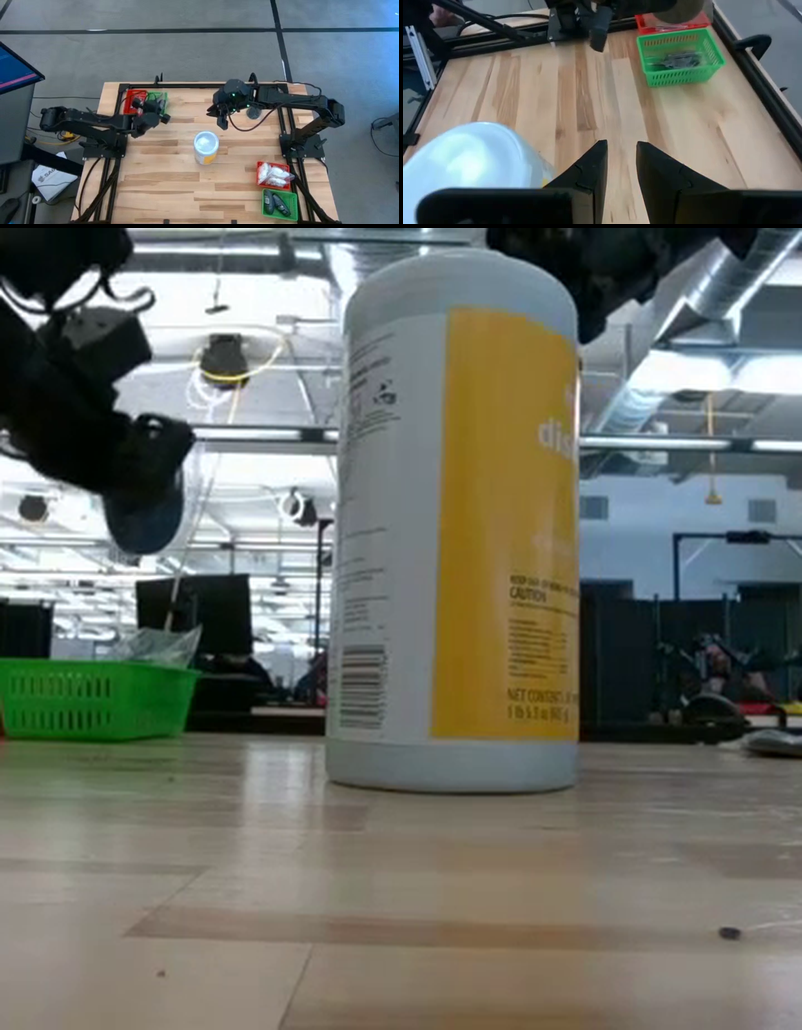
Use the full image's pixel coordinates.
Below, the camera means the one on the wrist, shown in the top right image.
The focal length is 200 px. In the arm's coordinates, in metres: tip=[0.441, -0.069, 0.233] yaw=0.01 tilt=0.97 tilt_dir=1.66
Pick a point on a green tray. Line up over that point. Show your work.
Green tray: pixel (681, 59)
Going straight down, the gripper lands at: (627, 215)
Gap right in the image ≈ 0.123 m
Gap up in the image ≈ 0.263 m
Image right, in the arm's axes = (cos(yaw), sin(yaw)) = (cos(0.01), sin(0.01)) = (1.000, 0.010)
Image up, in the arm's axes = (-sin(yaw), cos(yaw)) = (-0.010, 1.000)
Move = gap right · image right + gap up · image up = 0.123 · (1.000, 0.010) + 0.263 · (-0.010, 1.000) = (0.120, 0.264) m
New position = tip + move = (0.441, -0.069) + (0.120, 0.264) = (0.561, 0.195) m
Distance to move = √(0.120² + 0.264²) = 0.290 m
Lined up already (within 0.02 m)? 0.290 ≥ 0.02, so no
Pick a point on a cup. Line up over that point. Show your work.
Cup: pixel (471, 163)
Going straight down, the gripper lands at: (627, 215)
Gap right in the image ≈ -0.113 m
Gap up in the image ≈ 0.007 m
Image right, in the arm's axes = (cos(yaw), sin(yaw)) = (cos(0.01), sin(0.01)) = (1.000, 0.010)
Image up, in the arm's axes = (-sin(yaw), cos(yaw)) = (-0.010, 1.000)
Move = gap right · image right + gap up · image up = -0.113 · (1.000, 0.010) + 0.007 · (-0.010, 1.000) = (-0.113, 0.006) m
New position = tip + move = (0.441, -0.069) + (-0.113, 0.006) = (0.328, -0.063) m
Distance to move = √((-0.113)² + 0.006²) = 0.113 m
Lined up already (within 0.02 m)? 0.113 ≥ 0.02, so no
